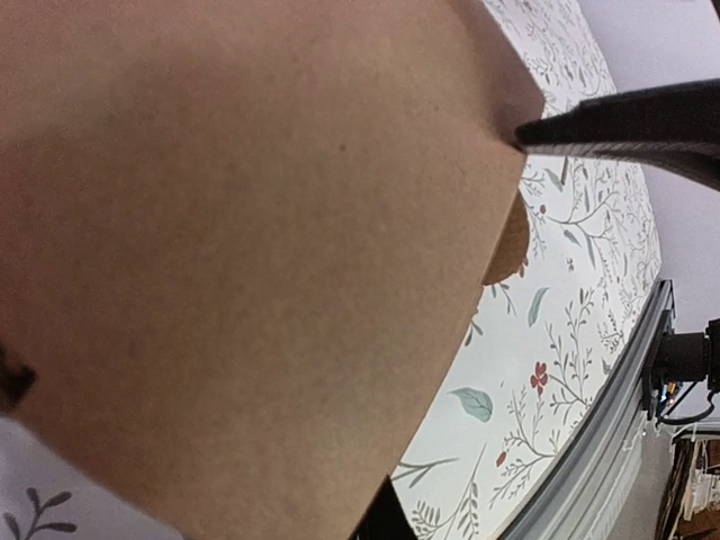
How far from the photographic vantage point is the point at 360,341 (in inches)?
1.61

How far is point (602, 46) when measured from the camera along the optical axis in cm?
46.1

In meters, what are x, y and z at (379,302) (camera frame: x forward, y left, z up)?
(0.043, -0.003, -0.004)

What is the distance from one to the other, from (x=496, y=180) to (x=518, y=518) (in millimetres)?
210

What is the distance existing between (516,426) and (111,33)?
7.70 inches

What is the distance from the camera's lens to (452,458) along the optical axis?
0.436 ft

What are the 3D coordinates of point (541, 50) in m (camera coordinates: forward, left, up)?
(0.262, -0.154, 0.179)

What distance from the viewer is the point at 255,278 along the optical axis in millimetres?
35

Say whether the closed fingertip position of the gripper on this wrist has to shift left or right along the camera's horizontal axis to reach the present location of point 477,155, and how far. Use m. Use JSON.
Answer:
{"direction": "right", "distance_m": 0.019}

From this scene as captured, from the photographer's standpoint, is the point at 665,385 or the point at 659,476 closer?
the point at 665,385

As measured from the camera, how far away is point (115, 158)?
28 mm

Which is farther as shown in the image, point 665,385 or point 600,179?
point 665,385

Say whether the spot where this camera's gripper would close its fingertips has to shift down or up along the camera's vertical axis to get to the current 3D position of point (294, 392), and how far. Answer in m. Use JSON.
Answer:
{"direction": "up", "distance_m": 0.040}

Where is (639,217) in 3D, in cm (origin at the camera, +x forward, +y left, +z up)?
(38.5, -35.0, 5.7)

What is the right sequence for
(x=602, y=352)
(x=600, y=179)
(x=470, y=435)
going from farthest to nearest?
(x=600, y=179) → (x=602, y=352) → (x=470, y=435)

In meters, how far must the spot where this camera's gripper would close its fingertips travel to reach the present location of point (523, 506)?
0.155

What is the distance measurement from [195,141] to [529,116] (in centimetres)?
7.1

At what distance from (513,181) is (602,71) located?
0.540m

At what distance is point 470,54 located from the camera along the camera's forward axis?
0.212ft

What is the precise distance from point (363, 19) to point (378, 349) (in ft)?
0.151

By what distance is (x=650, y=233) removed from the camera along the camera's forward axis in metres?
0.427

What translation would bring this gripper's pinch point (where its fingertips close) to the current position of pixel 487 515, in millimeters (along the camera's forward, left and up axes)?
(51, -60, -63)

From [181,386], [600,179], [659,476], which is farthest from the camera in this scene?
[659,476]

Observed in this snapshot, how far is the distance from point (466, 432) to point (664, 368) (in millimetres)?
392

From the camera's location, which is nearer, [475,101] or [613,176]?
[475,101]

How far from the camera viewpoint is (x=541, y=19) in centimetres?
28.8

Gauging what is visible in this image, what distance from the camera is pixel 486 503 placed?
143mm
